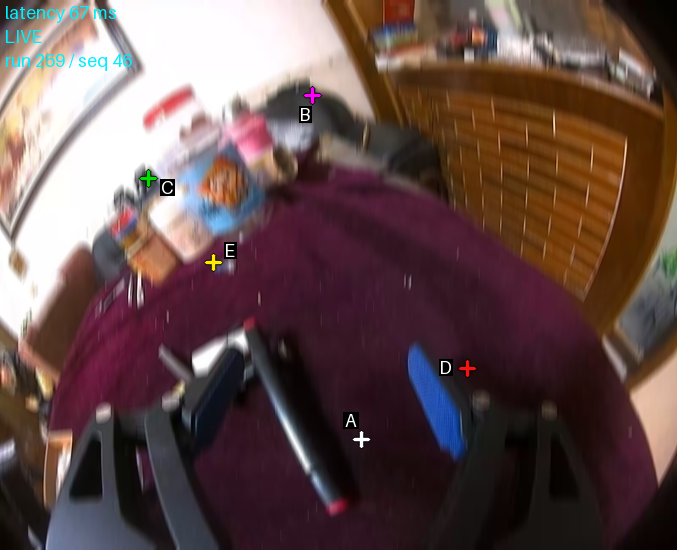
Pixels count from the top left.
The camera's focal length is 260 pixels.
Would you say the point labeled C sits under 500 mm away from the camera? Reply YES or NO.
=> NO.
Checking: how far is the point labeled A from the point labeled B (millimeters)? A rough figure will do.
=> 1479 mm.
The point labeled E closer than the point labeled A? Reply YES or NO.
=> NO.
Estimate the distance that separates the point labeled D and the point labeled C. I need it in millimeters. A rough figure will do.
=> 1698 mm.
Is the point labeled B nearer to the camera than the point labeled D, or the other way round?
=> The point labeled D.
